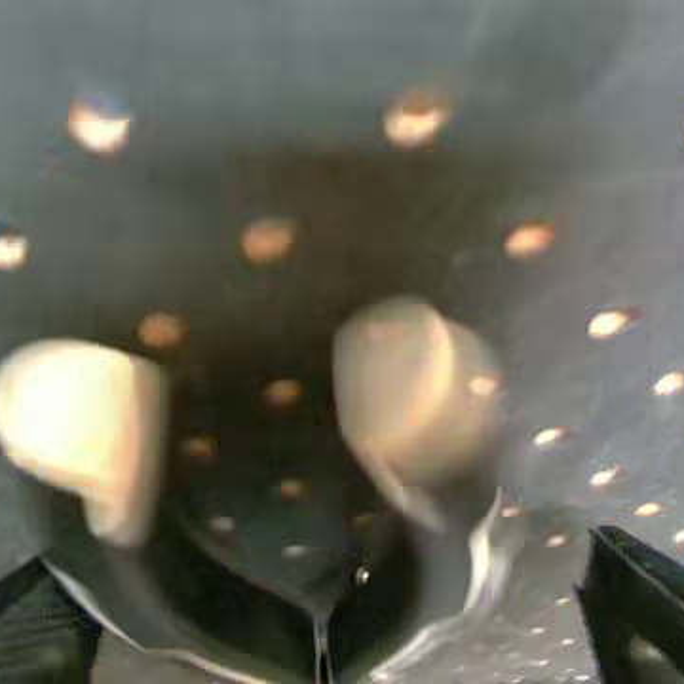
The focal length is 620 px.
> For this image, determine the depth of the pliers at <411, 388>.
7.0 cm.
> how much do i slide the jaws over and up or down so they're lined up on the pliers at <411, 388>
0.9 cm to the right, 4.0 cm up.
